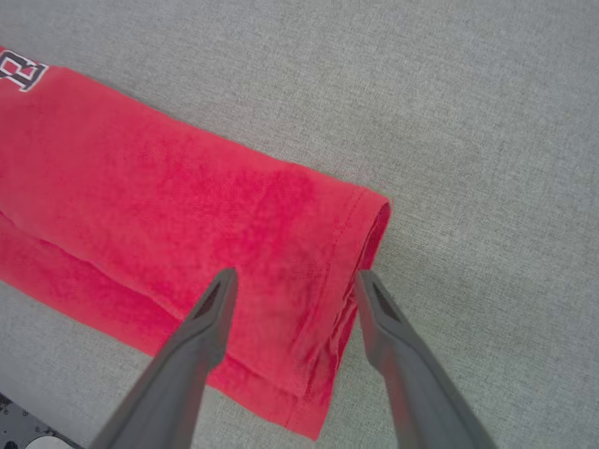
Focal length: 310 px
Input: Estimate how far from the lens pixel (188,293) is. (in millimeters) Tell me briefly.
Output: Around 162mm.
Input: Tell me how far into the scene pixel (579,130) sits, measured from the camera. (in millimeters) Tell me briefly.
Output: I'd estimate 179mm.
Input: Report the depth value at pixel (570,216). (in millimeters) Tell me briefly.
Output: Its depth is about 171mm.
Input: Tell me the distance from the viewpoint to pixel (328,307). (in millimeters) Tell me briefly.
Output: It's 147mm away.
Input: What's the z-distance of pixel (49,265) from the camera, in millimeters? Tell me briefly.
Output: Its depth is about 184mm.
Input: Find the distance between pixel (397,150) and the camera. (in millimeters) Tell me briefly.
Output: Maybe 180mm.
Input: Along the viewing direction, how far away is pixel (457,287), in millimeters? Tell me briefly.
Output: About 168mm from the camera.
